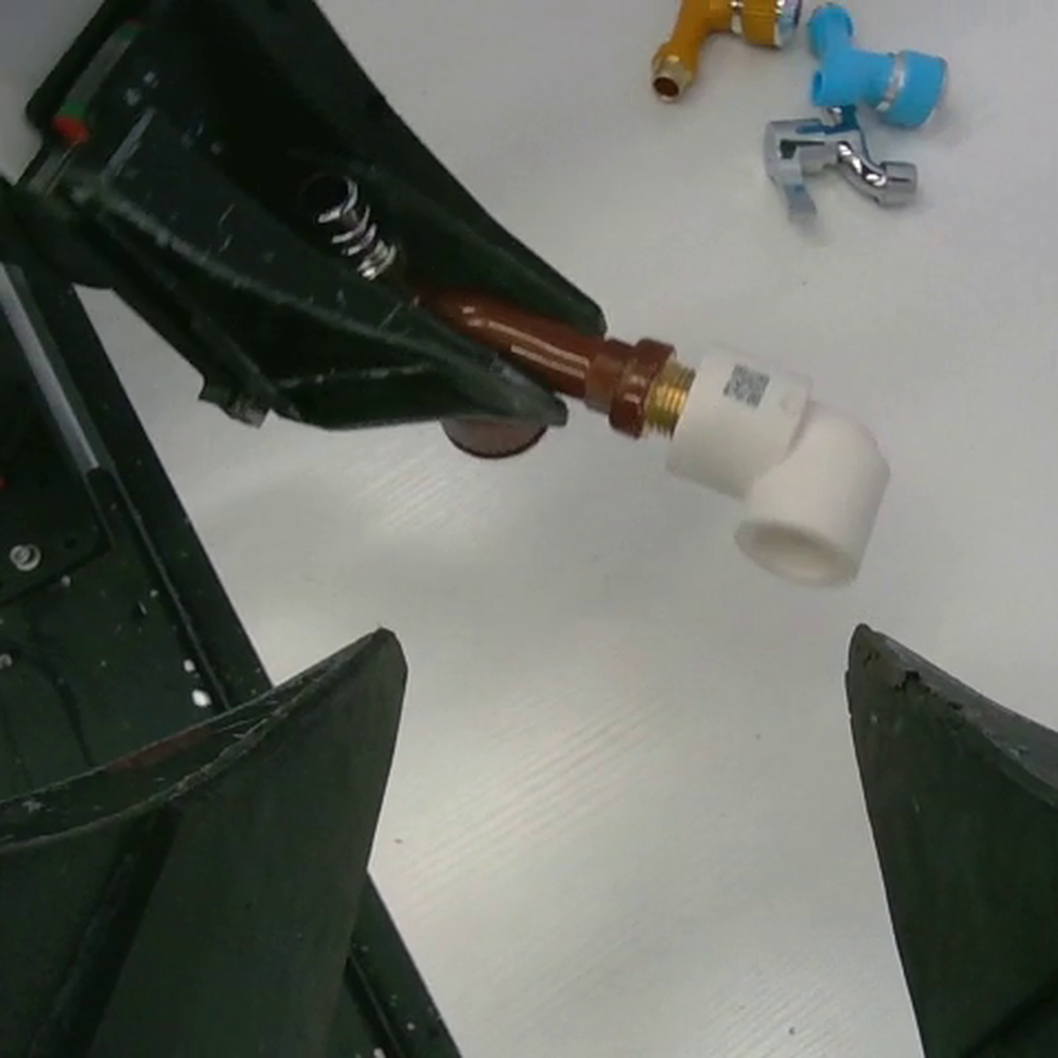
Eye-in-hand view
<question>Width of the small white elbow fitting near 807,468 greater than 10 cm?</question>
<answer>Nope</answer>
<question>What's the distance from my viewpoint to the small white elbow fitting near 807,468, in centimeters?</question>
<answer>21.5 cm</answer>
